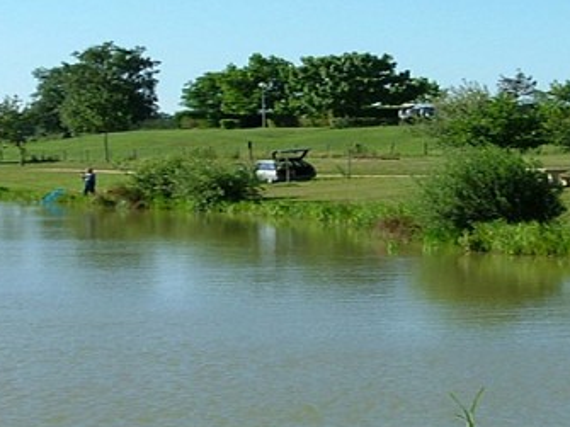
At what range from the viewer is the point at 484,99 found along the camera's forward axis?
5125 cm

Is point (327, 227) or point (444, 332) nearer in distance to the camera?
point (444, 332)

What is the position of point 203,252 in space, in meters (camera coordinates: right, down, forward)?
(-1.92, 0.92, 37.87)

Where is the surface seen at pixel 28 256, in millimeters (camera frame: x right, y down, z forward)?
(-6031, 1000, 38140)

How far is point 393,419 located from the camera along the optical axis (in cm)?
1576

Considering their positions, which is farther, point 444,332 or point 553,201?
point 553,201

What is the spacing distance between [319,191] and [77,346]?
118 ft

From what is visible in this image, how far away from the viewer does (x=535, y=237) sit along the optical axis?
107 feet

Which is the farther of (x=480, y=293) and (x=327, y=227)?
(x=327, y=227)

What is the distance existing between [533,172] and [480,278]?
674 centimetres

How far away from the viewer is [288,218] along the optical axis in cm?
4931

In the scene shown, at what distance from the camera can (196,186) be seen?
55.7m

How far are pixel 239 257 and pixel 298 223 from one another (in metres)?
11.5

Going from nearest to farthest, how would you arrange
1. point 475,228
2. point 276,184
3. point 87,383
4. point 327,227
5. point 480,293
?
point 87,383, point 480,293, point 475,228, point 327,227, point 276,184

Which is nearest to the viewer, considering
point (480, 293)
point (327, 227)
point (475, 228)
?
point (480, 293)

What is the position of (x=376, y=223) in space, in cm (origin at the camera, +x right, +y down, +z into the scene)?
(235, 26, 4079)

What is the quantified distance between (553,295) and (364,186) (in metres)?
31.4

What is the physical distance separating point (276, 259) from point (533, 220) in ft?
18.8

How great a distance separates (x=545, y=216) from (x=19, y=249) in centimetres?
1342

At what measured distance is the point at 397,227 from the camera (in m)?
38.6

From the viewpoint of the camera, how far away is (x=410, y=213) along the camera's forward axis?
38101 millimetres

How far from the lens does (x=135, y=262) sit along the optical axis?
116 feet

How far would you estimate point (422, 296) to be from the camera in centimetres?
2646
